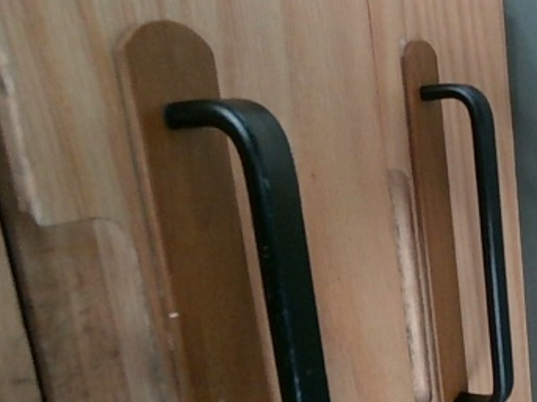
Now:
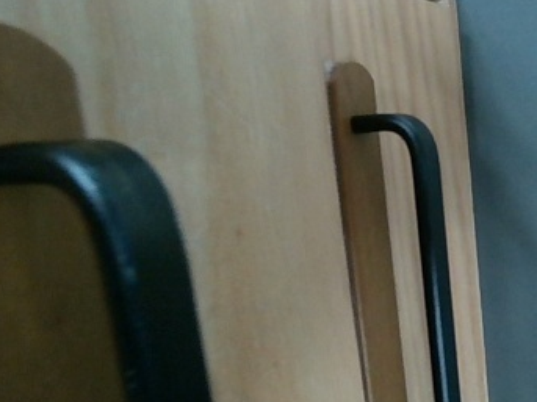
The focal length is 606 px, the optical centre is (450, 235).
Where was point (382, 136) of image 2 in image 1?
[444, 103]
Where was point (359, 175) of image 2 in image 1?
[425, 136]
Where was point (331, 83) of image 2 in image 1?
[404, 58]
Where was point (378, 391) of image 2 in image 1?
[440, 320]
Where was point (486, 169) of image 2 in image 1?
[527, 137]
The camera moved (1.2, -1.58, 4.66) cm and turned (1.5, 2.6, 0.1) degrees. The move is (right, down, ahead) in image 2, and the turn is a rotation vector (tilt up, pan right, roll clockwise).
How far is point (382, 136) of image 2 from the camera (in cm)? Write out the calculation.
In image 1: (444, 103)
Lens distortion: small
Without the rotation = (444, 103) rotated by (-1.5, -2.6, -0.1) degrees = (416, 119)
Parallax in x = 416 − 382 = 34 px
Pixels from centre = 416 − 450 = -34 px
Depth = (focal length × move right − pixels from centre × move ahead) / parallax = (606 × 1.2 − (-34) × 4.66) / 34 = (727.2 − (-158.44)) / 34 = 885.64 / 34 = 26.0 cm
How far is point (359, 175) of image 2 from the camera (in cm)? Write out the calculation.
In image 1: (425, 136)
Lens distortion: small
Without the rotation = (425, 136) rotated by (-1.5, -2.6, -0.1) degrees = (397, 152)
Parallax in x = 397 − 359 = 38 px
Pixels from centre = 397 − 450 = -53 px
Depth = (focal length × move right − pixels from centre × move ahead) / parallax = (606 × 1.2 − (-53) × 4.66) / 38 = (727.2 − (-246.98)) / 38 = 974.18 / 38 = 25.6 cm
